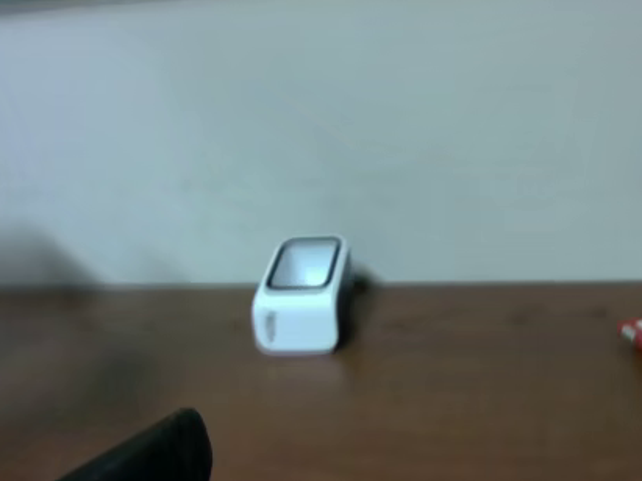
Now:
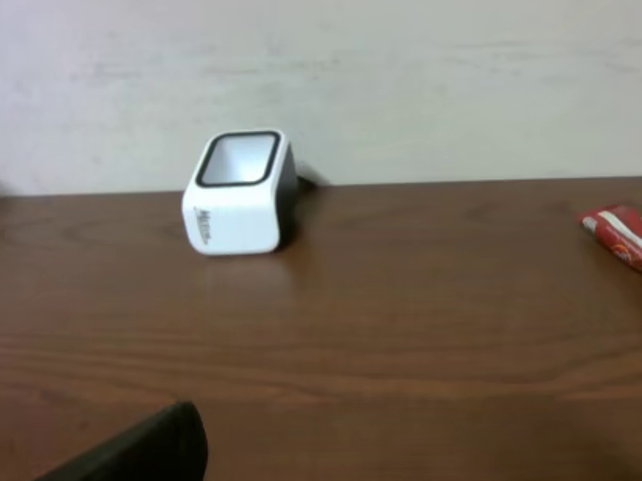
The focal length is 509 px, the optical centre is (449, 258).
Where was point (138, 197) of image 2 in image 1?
[209, 290]
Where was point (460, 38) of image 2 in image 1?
[506, 158]
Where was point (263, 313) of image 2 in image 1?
[322, 413]
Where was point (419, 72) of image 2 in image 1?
[468, 186]
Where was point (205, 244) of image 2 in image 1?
[270, 342]
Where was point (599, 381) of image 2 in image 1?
out of view
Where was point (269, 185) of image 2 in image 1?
[330, 289]
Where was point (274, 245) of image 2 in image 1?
[332, 347]
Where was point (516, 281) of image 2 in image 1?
[558, 391]
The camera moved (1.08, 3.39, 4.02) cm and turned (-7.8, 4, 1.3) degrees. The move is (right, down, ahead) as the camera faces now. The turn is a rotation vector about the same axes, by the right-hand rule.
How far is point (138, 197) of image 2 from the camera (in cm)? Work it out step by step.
Same point in image 1: (209, 290)
Lens distortion: small
Corrected for the turn = (209, 290) rotated by (7.8, -4, -1.3) degrees = (164, 227)
Disparity in y = 227 − 197 = 30 px
Pixels from centre = 227 − 258 = -31 px
Depth = (focal length × move down − pixels from centre × move ahead) ÷ disparity = (509 × 3.39 − (-31) × 4.02) ÷ 30 = (1725.51 − (-124.62)) ÷ 30 = 1850.13 ÷ 30 = 61.7 cm
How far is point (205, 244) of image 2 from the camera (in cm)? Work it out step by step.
Same point in image 1: (270, 342)
Lens distortion: small
Corrected for the turn = (270, 342) rotated by (7.8, -4, -1.3) degrees = (233, 278)
Disparity in y = 278 − 244 = 34 px
Pixels from centre = 278 − 258 = 20 px
Depth = (focal length × move down − pixels from centre × move ahead) ÷ disparity = (509 × 3.39 − 20 × 4.02) ÷ 34 = (1725.51 − 80.4) ÷ 34 = 1645.11 ÷ 34 = 48.4 cm
